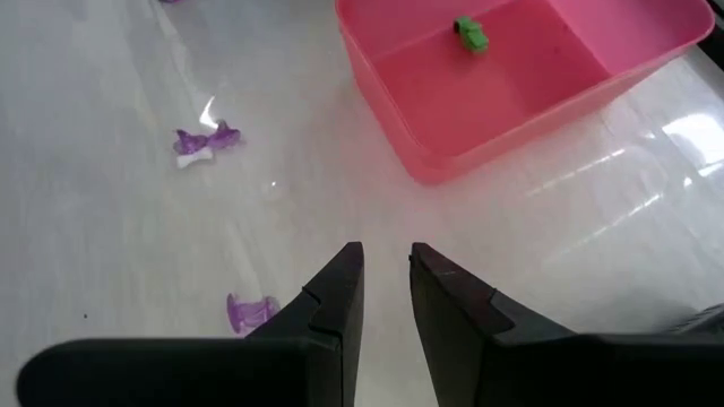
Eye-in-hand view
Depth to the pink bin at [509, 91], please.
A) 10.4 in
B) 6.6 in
A) 10.4 in
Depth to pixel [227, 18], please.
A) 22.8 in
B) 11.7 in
B) 11.7 in
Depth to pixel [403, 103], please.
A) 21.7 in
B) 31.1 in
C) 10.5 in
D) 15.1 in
C) 10.5 in
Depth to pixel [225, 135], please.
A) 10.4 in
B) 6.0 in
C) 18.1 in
A) 10.4 in
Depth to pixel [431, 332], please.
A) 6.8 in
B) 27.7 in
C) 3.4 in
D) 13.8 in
C) 3.4 in
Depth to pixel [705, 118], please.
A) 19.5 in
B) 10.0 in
B) 10.0 in
